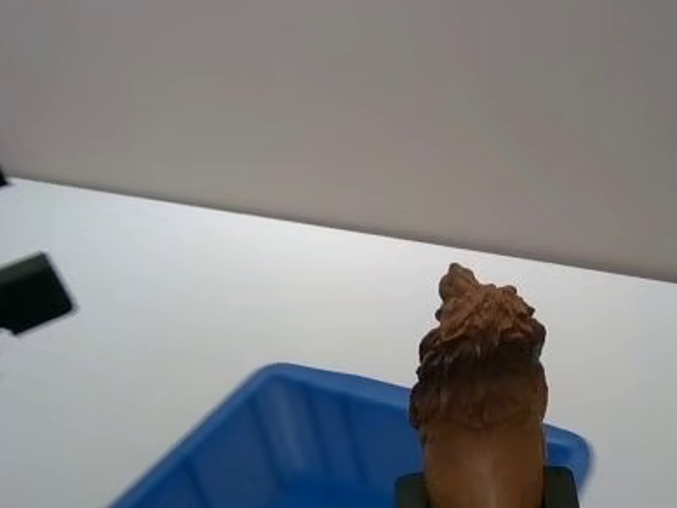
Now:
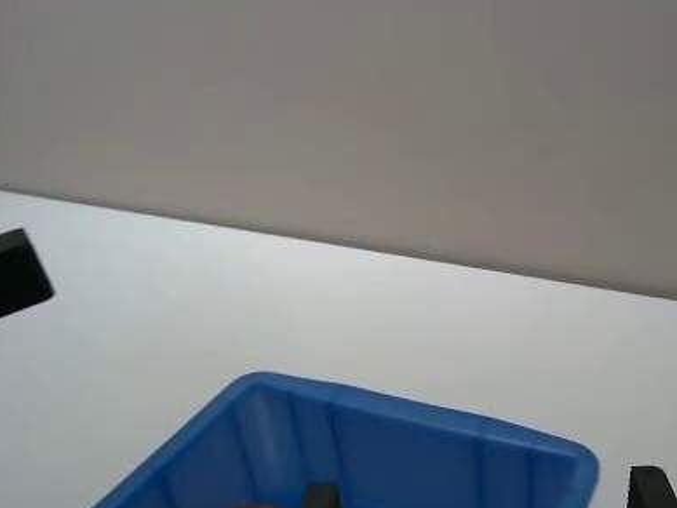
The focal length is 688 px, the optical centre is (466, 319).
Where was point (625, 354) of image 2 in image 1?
[629, 339]
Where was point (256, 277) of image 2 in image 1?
[273, 264]
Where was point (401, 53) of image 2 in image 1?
[409, 44]
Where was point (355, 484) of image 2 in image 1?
[368, 467]
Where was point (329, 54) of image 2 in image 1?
[340, 46]
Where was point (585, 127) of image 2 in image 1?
[590, 117]
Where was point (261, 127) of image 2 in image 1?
[275, 117]
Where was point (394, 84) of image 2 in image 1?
[403, 75]
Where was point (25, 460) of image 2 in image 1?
[60, 443]
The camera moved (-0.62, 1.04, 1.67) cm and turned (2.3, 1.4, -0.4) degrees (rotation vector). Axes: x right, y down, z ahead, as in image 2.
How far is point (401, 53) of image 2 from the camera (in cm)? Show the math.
In image 1: (409, 44)
Lens distortion: small
Without the rotation = (409, 44) rotated by (-2.3, -1.4, 0.4) degrees = (395, 75)
Shift in y = 75 - 53 = 22 px
Pixels from centre = 75 - 319 = -244 px
Depth = (focal length × move down - pixels from centre × move ahead) / shift = (688 × 1.04 - (-244) × 1.67) / 22 = (715.52 - (-407.48)) / 22 = 1123 / 22 = 51.0 cm
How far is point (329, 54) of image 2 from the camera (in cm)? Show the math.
In image 1: (340, 46)
Lens distortion: small
Without the rotation = (340, 46) rotated by (-2.3, -1.4, 0.4) degrees = (326, 75)
Shift in y = 75 - 54 = 21 px
Pixels from centre = 75 - 319 = -244 px
Depth = (focal length × move down - pixels from centre × move ahead) / shift = (688 × 1.04 - (-244) × 1.67) / 21 = (715.52 - (-407.48)) / 21 = 1123 / 21 = 53.5 cm
